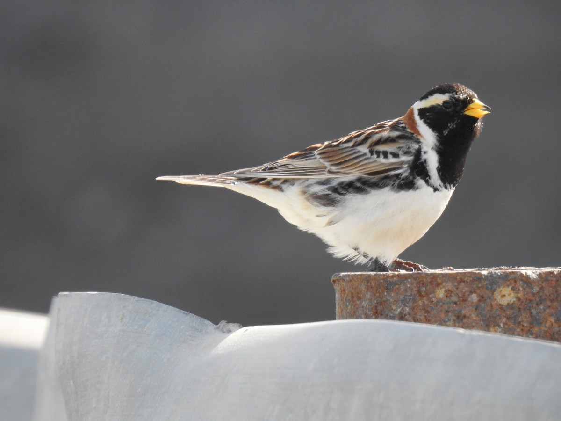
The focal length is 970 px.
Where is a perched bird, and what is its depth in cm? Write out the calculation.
Pixel: (370, 177)
Opposite edges: (159, 177), (480, 131)
Size in pixels = √((480 - 159)² + (177 - 131)²) = 324 px
True size ≈ 14.0 cm
Depth = focal length · true size / size in pixels = 970 · 14.0 / 324 = 41.9 cm
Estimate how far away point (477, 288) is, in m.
0.30
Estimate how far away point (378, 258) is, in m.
0.41
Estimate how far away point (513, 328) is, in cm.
29.9
